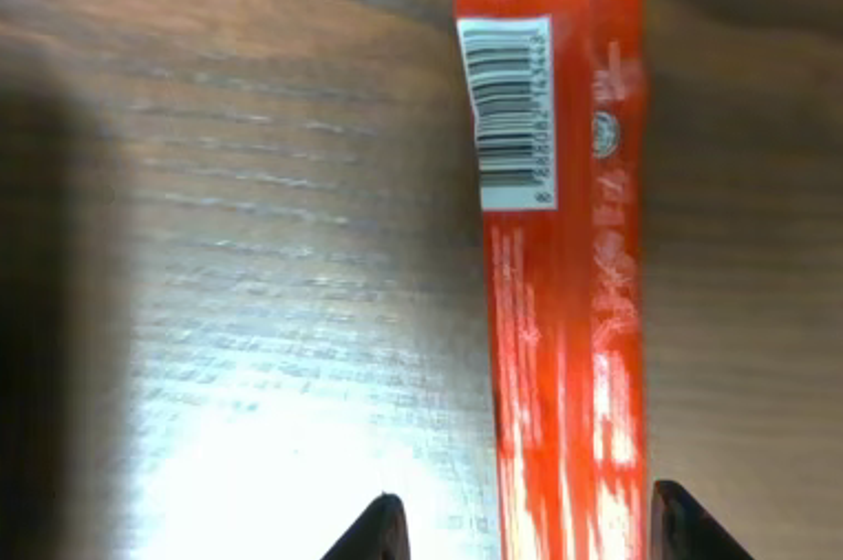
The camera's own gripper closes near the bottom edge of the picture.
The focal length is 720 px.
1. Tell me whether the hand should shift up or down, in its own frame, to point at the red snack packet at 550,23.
To aim directly at the red snack packet at 550,23, the end effector must shift, in its own frame, up.
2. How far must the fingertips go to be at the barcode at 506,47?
The distance from the fingertips to the barcode at 506,47 is 8.2 centimeters.
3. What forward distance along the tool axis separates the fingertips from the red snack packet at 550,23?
In the pointing direction, the distance still to close between the jaws and the red snack packet at 550,23 is 5.9 centimeters.
